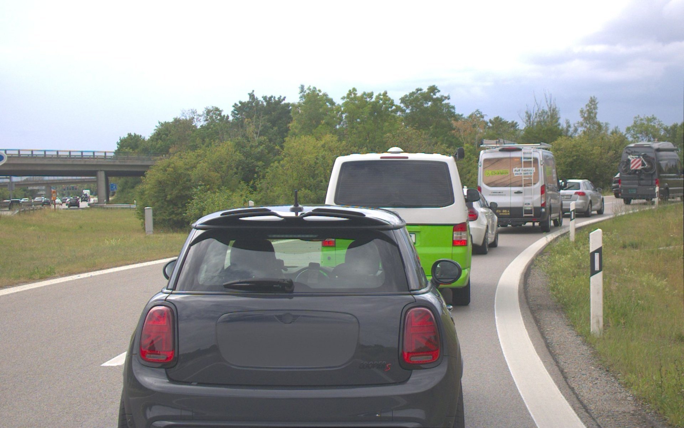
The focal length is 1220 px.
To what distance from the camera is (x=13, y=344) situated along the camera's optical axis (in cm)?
1193

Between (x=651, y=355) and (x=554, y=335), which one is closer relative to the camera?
(x=651, y=355)

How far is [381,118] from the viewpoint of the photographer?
241 feet

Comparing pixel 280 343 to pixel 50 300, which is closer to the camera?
pixel 280 343

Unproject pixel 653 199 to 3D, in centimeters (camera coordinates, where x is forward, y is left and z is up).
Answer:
(4760, -1225, 41)

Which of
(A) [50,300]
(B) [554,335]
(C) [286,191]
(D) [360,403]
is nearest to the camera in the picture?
(D) [360,403]

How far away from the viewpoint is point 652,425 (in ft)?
27.4

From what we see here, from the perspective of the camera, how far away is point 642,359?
10488 millimetres

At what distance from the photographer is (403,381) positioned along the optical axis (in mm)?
5764

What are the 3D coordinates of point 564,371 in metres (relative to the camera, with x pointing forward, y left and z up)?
(10.21, -1.88, -1.34)

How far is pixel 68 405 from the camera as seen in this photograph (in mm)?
8561

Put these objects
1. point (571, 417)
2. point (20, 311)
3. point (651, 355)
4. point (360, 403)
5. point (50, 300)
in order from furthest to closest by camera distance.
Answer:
1. point (50, 300)
2. point (20, 311)
3. point (651, 355)
4. point (571, 417)
5. point (360, 403)

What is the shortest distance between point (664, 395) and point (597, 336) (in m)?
3.43

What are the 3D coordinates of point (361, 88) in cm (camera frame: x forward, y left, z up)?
(7283, -131, 714)

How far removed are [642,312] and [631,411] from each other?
17.3 ft

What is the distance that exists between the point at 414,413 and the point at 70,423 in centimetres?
308

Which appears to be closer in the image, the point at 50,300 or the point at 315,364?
the point at 315,364

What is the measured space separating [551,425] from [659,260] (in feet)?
56.6

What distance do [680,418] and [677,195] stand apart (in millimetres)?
45345

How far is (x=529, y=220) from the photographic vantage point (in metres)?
34.9

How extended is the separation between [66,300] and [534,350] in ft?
24.2

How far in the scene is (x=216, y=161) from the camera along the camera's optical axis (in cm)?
6797

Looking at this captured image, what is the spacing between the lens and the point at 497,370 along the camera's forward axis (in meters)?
10.2
